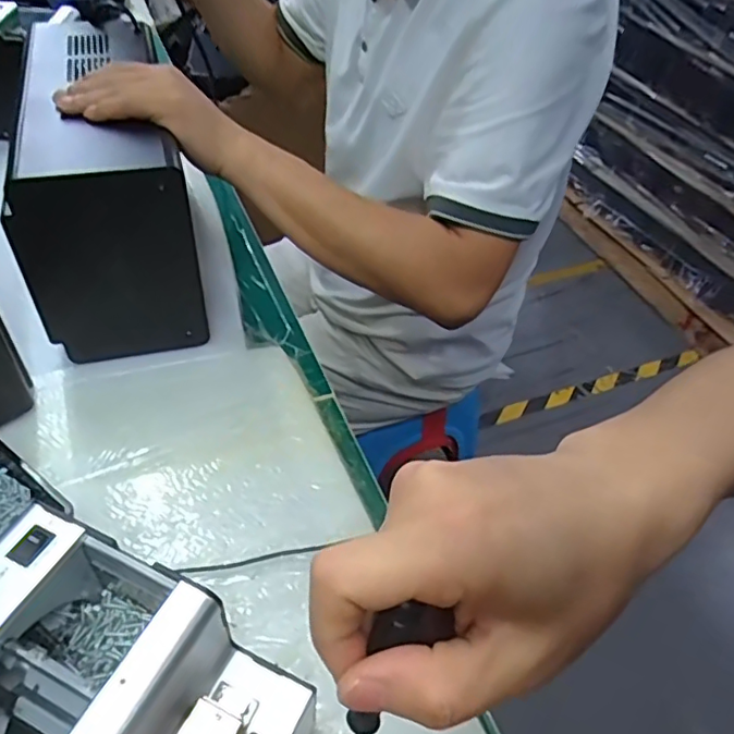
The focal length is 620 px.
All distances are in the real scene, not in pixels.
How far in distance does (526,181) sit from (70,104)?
403 millimetres

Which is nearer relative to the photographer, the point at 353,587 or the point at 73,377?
the point at 353,587

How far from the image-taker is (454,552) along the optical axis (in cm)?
17.3

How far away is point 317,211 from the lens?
572 mm

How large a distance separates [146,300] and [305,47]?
50.6cm

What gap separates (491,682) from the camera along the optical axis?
17.9 centimetres

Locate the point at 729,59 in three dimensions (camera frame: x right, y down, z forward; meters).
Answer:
(0.845, -0.716, 1.485)

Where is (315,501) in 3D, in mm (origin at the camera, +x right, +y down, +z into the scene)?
(-43, 112, 512)

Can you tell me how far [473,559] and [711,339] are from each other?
181.2 cm

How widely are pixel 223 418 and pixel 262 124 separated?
27.75 inches

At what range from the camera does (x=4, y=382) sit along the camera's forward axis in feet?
1.722

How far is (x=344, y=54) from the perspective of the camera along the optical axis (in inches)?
30.28

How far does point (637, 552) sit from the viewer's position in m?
0.209

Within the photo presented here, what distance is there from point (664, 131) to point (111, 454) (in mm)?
1768

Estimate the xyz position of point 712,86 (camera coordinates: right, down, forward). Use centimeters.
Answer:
(84.9, -68.7, 156.1)

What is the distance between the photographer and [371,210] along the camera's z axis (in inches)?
23.03

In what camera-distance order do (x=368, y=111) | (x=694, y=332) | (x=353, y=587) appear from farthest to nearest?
(x=694, y=332), (x=368, y=111), (x=353, y=587)

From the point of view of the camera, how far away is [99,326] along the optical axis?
584 millimetres

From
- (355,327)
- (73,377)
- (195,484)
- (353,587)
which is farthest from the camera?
(355,327)

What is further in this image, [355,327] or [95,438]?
[355,327]

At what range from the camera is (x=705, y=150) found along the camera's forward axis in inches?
64.42

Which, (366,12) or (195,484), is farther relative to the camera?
(366,12)

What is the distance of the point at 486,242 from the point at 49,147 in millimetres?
370
